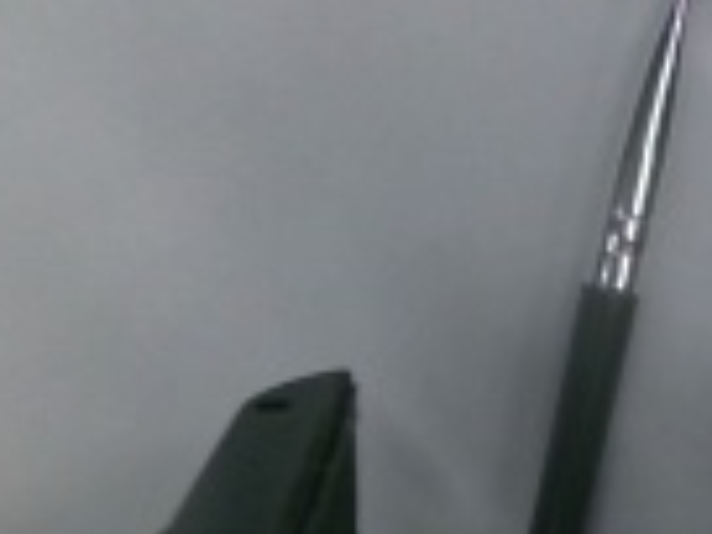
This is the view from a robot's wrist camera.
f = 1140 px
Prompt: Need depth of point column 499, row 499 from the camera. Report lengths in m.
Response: 0.119

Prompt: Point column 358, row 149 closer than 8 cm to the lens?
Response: no

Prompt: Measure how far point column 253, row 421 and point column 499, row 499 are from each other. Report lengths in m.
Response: 0.040

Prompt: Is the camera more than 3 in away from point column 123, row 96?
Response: yes

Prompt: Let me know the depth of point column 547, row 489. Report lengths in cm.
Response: 11.6

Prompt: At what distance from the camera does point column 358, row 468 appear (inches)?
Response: 4.8

